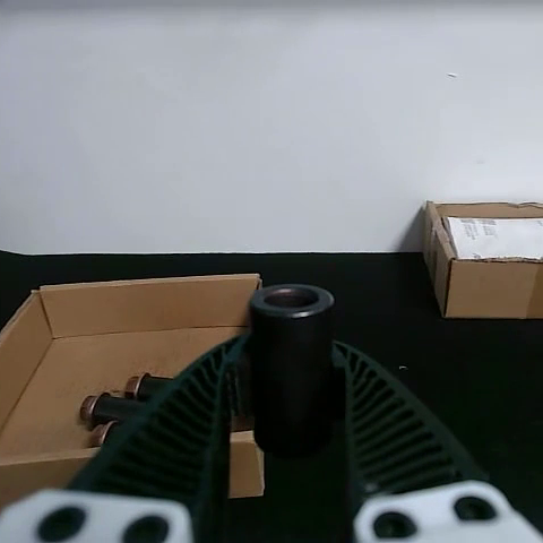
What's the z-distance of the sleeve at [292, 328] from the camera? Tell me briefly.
Roughly 11.3cm.

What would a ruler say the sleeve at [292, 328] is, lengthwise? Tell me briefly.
close to 4.1cm

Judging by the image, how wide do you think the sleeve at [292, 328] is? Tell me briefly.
Close to 1.9cm.

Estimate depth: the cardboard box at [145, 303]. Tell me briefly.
Estimated at 36.7cm.

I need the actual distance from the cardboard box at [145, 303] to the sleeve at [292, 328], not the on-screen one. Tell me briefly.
approx 27.7cm

